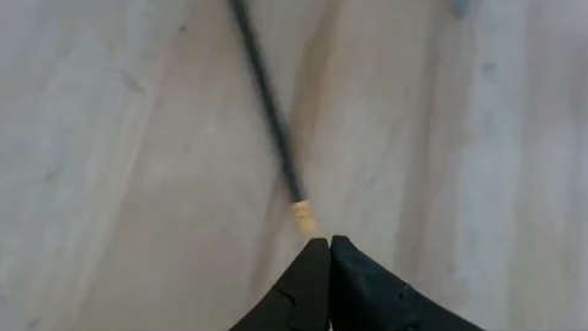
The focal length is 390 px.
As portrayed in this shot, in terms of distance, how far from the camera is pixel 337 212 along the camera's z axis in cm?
13.1

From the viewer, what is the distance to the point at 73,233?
0.115m

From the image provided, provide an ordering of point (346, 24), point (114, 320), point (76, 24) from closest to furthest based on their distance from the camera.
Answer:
point (114, 320)
point (76, 24)
point (346, 24)

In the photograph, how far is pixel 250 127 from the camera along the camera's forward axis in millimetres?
134

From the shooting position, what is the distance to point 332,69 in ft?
0.480

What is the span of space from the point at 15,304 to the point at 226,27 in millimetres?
112

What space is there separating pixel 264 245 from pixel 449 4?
12.6 centimetres

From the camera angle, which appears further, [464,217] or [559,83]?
[559,83]

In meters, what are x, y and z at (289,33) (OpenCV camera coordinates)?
(-0.002, -0.049, 0.148)

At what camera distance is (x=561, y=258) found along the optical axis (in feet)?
0.479

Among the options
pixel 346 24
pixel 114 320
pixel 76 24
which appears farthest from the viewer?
pixel 346 24

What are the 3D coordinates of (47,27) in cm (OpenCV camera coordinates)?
(-8.3, -4.7, 13.3)

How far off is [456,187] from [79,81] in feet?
0.447

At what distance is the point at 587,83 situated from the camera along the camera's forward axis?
0.169m

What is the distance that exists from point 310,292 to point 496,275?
0.097 metres

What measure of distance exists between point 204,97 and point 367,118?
5.8 centimetres

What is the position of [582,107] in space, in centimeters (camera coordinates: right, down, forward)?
(12.1, -2.4, 16.6)

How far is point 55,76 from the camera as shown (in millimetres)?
128

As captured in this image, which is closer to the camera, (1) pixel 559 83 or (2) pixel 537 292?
(2) pixel 537 292

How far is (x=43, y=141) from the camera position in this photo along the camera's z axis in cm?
12.1

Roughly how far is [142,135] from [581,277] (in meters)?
0.166

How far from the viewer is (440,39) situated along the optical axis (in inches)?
6.35
